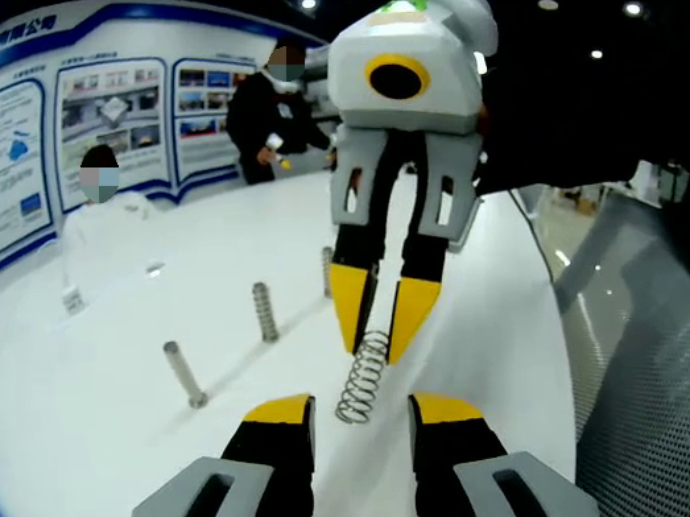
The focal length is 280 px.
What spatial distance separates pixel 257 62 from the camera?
2232 mm

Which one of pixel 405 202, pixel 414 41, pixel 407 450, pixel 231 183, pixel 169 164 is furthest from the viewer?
pixel 231 183

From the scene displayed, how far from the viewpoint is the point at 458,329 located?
0.251 metres

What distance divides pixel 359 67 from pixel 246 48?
296.1cm

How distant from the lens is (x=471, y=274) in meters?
0.350

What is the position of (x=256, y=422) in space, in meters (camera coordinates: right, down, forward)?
(-0.030, 0.055, 0.079)

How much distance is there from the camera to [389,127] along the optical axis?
0.140m

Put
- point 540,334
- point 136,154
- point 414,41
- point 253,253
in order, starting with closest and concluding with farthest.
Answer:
point 414,41
point 540,334
point 253,253
point 136,154

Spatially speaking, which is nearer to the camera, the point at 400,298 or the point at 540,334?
the point at 400,298

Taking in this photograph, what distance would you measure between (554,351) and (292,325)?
0.262 metres

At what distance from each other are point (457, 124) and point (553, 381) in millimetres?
211

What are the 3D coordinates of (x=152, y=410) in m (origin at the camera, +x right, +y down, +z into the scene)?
(-0.157, 0.121, 0.160)

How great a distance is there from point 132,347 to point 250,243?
305 mm

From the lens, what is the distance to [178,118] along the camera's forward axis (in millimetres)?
1772

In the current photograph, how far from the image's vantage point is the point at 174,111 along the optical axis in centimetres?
172.1

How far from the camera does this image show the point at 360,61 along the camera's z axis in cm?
9.4

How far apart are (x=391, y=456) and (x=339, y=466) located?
0.105ft

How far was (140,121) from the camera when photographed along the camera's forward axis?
149.5cm

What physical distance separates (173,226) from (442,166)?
768 millimetres

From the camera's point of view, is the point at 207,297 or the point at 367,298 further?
the point at 207,297

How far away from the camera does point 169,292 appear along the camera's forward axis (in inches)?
13.33

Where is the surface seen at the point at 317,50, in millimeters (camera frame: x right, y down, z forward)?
(-308, -2142, 2292)

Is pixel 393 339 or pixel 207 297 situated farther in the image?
pixel 207 297
